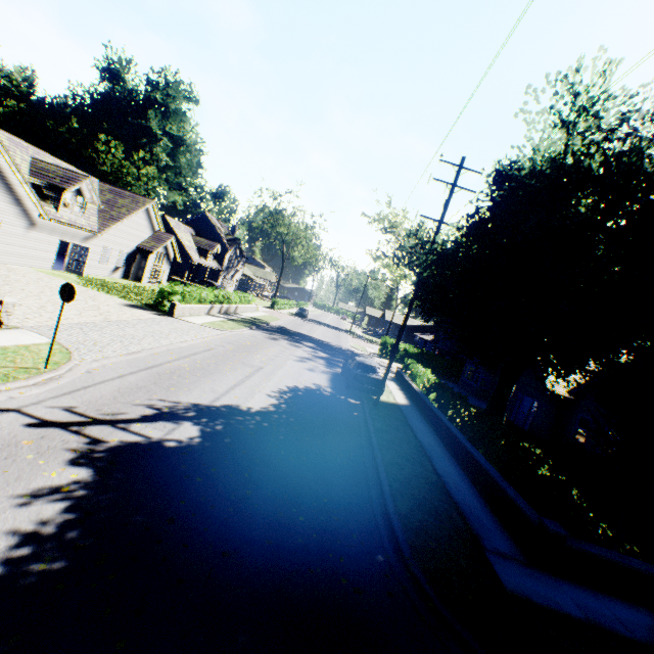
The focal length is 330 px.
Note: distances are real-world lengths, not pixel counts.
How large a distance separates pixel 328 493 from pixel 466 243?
1007cm

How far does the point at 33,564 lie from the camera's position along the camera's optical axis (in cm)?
388

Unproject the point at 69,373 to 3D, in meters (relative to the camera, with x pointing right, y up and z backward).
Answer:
(-6.94, -1.26, -8.83)

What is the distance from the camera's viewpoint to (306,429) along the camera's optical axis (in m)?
10.4

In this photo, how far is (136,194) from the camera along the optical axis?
30.1 m

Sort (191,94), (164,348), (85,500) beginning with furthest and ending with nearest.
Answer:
1. (191,94)
2. (164,348)
3. (85,500)

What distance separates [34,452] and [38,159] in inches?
1055

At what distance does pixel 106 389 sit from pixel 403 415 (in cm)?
1204

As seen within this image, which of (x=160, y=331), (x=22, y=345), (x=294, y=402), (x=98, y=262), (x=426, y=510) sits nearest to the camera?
(x=426, y=510)

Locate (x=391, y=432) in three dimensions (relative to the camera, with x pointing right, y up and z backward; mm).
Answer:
(2502, -4078, -12609)

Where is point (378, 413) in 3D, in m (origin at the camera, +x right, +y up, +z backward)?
(2.30, -3.86, -14.60)

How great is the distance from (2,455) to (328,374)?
49.8ft

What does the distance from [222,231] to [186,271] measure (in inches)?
579

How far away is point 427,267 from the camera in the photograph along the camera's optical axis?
1285cm

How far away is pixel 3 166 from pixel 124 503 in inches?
880

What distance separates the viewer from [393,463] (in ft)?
32.5

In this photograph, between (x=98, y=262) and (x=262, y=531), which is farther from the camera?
(x=98, y=262)

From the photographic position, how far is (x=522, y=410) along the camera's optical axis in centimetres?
2369

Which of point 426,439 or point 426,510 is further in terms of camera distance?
point 426,439

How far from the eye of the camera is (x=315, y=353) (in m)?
25.3

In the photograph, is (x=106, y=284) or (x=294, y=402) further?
(x=106, y=284)

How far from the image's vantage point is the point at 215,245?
1841 inches

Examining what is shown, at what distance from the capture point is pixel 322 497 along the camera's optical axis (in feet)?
23.6
